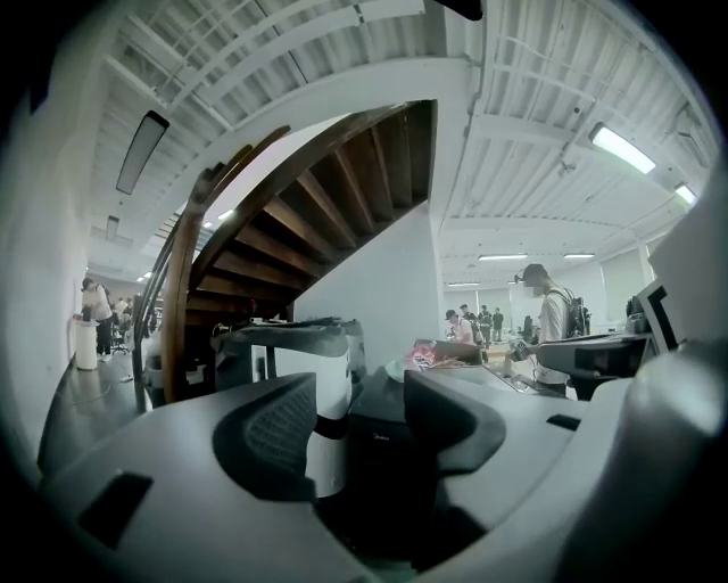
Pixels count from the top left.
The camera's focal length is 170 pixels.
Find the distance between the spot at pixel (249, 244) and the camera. 111.8 cm
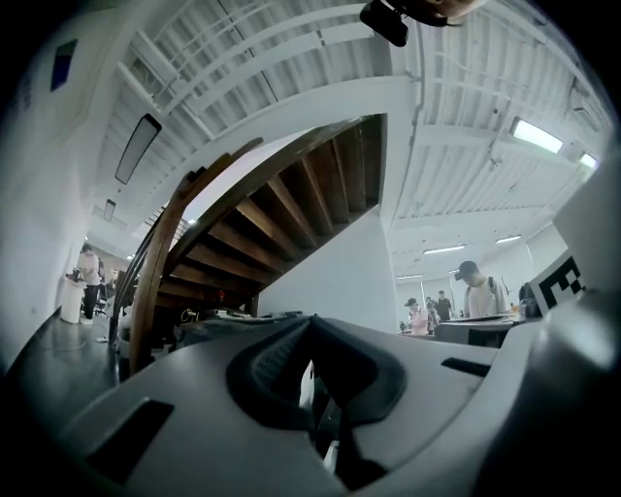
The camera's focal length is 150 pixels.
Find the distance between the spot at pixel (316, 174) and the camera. 128.5 cm
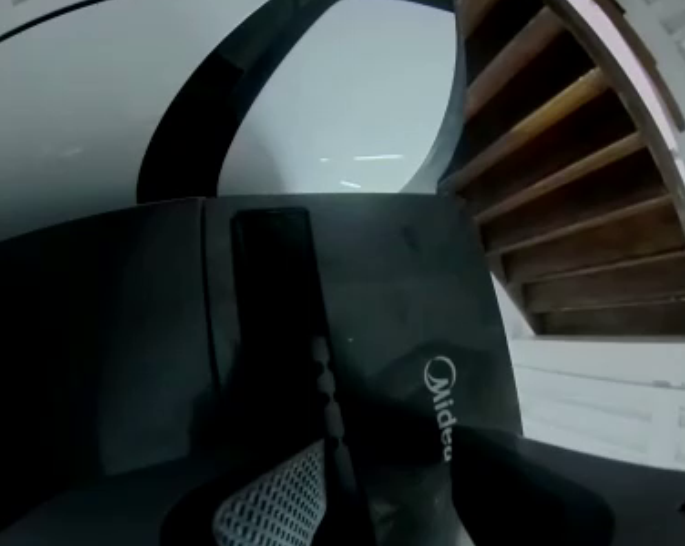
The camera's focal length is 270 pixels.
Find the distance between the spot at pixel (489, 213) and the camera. 159.1 cm
